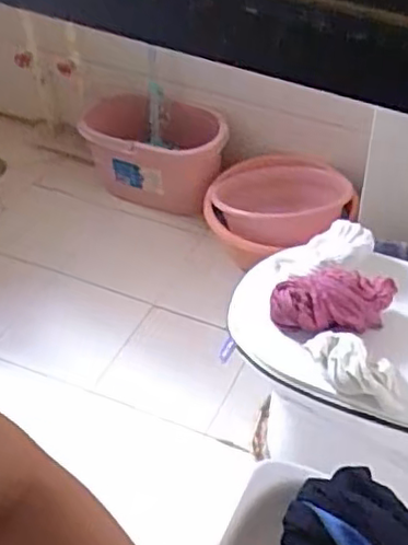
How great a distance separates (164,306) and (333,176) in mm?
633

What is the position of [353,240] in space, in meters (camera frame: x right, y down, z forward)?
(0.289, -0.062, 1.325)

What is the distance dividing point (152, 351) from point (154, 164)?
576 mm

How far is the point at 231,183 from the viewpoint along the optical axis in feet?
7.188

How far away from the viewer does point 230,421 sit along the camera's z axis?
166.5 centimetres

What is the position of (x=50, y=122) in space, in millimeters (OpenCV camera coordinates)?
(-509, -506, 2439)

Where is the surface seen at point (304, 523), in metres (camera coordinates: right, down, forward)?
(0.089, 0.223, 0.612)

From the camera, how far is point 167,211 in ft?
7.360

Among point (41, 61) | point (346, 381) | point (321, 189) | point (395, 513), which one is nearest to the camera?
point (395, 513)

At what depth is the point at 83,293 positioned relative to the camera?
2.065 m

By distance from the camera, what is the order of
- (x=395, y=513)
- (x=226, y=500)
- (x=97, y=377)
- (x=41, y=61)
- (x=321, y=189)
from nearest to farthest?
(x=395, y=513), (x=226, y=500), (x=97, y=377), (x=321, y=189), (x=41, y=61)

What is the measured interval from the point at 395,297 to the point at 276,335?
24.0 centimetres

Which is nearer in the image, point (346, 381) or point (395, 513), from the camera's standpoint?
point (395, 513)

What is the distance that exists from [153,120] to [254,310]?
36.26 inches

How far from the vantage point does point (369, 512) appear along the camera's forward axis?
1.951 ft

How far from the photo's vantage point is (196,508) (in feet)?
5.324

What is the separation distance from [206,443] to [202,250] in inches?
24.56

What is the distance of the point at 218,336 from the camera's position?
1.826 meters

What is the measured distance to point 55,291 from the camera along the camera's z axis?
6.855 ft

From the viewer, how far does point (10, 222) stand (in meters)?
2.326

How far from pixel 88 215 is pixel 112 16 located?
1895mm

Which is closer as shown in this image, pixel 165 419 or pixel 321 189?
pixel 165 419

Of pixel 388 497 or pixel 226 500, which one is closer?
pixel 388 497
